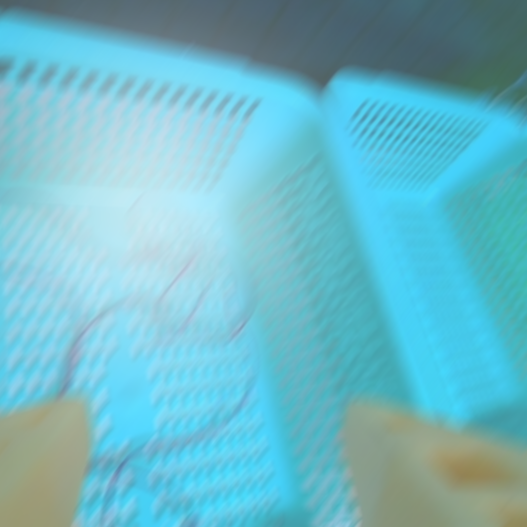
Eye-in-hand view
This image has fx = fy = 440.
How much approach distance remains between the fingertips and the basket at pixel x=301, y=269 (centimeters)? 19.1
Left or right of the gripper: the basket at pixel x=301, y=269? right
